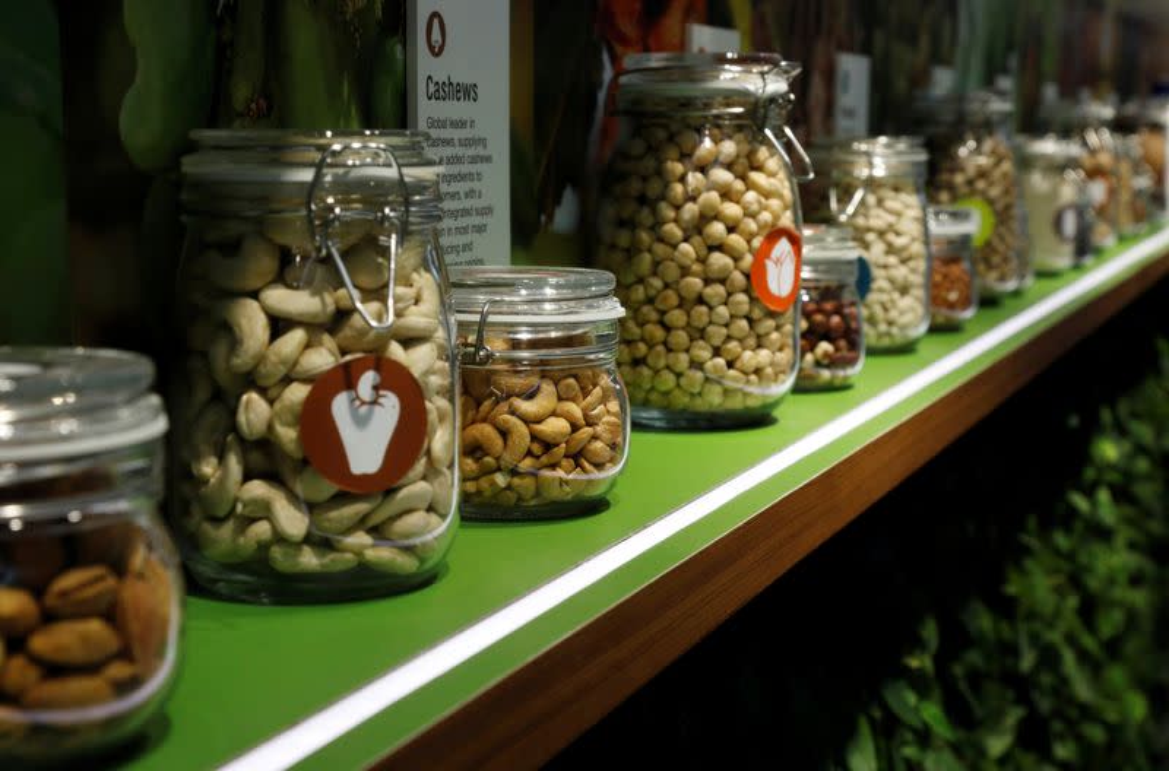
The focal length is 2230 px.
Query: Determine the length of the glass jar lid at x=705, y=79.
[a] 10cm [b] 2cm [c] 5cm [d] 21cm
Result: [a] 10cm
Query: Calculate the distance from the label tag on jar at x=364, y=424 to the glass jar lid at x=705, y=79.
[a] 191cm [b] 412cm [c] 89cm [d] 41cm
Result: [d] 41cm
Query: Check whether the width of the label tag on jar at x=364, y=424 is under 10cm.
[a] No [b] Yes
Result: [b] Yes
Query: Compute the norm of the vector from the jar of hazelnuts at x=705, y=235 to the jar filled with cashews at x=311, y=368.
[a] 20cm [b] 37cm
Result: [b] 37cm
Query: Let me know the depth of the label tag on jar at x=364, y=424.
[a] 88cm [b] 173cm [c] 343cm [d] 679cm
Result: [a] 88cm
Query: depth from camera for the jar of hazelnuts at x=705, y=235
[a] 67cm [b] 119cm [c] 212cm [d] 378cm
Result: [b] 119cm
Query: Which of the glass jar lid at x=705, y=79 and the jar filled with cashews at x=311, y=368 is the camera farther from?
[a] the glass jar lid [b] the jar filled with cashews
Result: [a] the glass jar lid
